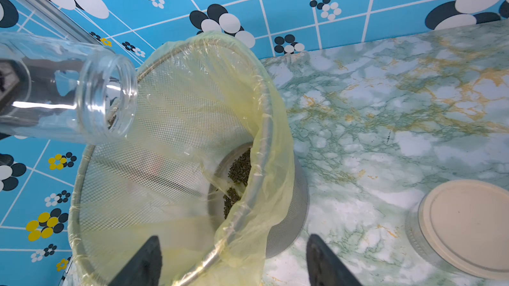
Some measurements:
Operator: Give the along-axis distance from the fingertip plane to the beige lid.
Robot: 8.7 cm
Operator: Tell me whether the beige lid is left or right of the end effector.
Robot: right
